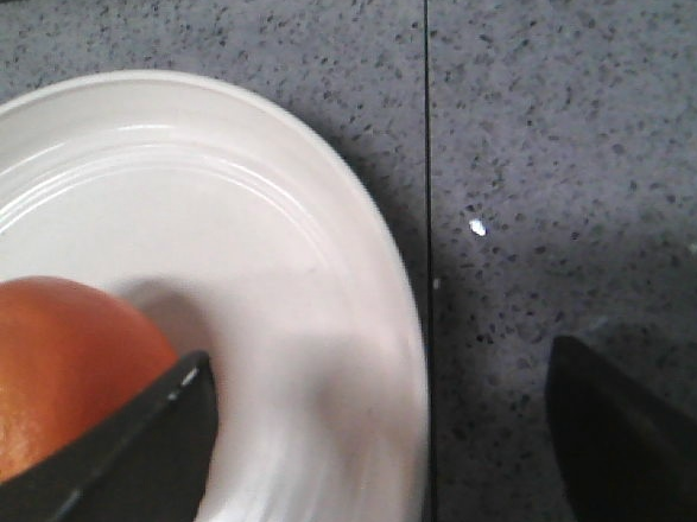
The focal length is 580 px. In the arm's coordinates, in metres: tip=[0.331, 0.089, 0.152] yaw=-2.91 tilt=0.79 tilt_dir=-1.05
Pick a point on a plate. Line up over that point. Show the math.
Plate: pixel (170, 191)
Spot straight below the gripper: (403, 394)
Gap right in the picture ≈ -0.078 m
Gap up in the picture ≈ 0.068 m
Picture right, in the arm's axes = (cos(yaw), sin(yaw)) = (cos(-2.91), sin(-2.91)) = (-0.973, -0.230)
Picture up, in the arm's axes = (-sin(yaw), cos(yaw)) = (0.230, -0.973)
Move = gap right * picture right + gap up * picture up = -0.078 * (-0.973, -0.230) + 0.068 * (0.230, -0.973) = (0.092, -0.048) m
New position = tip + move = (0.331, 0.089) + (0.092, -0.048) = (0.423, 0.041) m
Length of the move = sqrt(0.092^2 + (-0.048)^2) = 0.104 m
Lined up before the move (within 0.02 m)? 0.104 >= 0.02, so no
